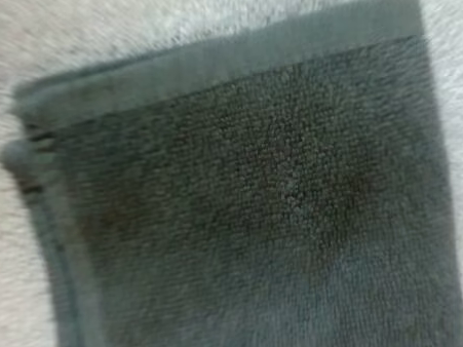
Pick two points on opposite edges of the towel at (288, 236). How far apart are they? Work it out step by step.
Real span ~ 14.9 cm
Endpoints: (51, 278), (450, 208)
Span in the image = sqrt((450 - 51)**2 + (278 - 208)**2) = 405 px
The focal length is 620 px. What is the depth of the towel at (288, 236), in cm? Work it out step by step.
Depth = focal length * real span / span in the image = 620 * 14.9 / 405 = 22.8 cm
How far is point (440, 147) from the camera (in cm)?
22.6
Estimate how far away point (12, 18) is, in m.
0.213
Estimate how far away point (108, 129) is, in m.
0.214
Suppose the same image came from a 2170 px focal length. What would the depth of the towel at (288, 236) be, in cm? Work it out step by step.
Depth = focal length * real span / span in the image = 2170 * 14.9 / 405 = 79.8 cm
